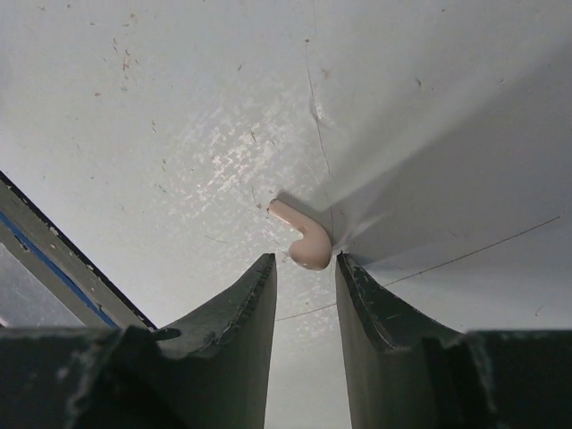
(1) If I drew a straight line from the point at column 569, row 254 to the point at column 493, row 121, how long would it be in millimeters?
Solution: 44
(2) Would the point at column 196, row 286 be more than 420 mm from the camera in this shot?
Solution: No
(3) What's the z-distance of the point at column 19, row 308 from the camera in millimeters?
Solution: 525
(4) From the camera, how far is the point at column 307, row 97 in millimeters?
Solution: 117
